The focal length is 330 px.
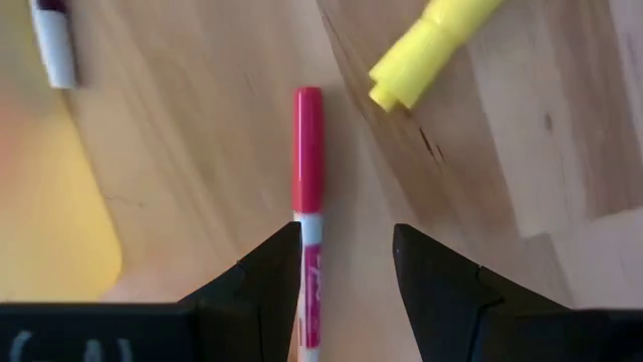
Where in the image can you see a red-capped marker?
[306, 216]

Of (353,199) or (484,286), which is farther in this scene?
(353,199)

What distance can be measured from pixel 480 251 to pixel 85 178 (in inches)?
6.54

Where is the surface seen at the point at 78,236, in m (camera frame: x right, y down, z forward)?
(-0.099, 0.021, 0.130)

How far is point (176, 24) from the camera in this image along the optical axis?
0.125 metres

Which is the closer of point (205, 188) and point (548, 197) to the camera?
point (548, 197)

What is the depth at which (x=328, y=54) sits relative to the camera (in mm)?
119

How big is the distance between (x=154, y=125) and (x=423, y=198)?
0.113 meters

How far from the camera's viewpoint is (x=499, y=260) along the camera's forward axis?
4.88 inches

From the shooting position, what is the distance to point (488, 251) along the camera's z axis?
0.407 feet

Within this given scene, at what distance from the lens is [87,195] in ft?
0.454

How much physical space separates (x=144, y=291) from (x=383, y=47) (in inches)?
5.88

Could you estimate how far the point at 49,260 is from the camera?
11.6 cm

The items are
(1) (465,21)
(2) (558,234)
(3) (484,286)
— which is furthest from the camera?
(2) (558,234)

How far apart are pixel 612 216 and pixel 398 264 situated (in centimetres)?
8.2

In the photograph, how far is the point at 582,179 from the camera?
0.373 ft

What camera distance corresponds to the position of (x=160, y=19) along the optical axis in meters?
0.125

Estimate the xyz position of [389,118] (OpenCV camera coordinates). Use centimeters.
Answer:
(2.4, -2.4, 12.0)
